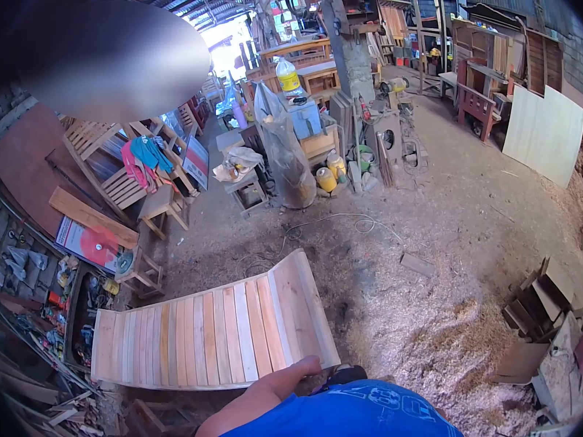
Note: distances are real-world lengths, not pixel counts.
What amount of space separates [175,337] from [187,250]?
121.2 cm

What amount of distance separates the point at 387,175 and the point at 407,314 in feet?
4.201

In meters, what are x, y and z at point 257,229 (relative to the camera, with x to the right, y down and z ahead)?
(-0.325, 0.105, 2.122)

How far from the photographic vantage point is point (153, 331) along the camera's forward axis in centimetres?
116.6

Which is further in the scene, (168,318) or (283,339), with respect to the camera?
(168,318)

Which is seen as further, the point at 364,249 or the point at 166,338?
the point at 364,249

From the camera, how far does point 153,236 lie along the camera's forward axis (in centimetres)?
243.4

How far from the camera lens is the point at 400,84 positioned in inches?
66.15

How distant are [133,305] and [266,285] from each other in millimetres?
1920

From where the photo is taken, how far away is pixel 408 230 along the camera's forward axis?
66.33 inches

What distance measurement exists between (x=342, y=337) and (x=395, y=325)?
0.357m

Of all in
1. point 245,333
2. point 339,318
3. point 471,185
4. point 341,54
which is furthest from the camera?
point 471,185

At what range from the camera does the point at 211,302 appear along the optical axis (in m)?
1.218

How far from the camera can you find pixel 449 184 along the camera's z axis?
1.840 metres

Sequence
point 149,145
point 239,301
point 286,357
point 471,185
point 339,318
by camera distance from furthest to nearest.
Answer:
point 149,145, point 471,185, point 339,318, point 239,301, point 286,357

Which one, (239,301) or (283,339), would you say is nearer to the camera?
(283,339)

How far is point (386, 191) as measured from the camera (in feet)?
6.398

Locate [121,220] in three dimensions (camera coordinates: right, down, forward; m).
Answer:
(-2.398, 0.013, 2.495)

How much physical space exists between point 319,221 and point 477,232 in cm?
145.4

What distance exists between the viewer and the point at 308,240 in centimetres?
182.7

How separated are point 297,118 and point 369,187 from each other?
89.3cm

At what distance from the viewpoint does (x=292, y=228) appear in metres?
1.983

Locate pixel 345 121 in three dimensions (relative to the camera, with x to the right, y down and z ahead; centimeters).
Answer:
(50.4, -92.5, 194.7)
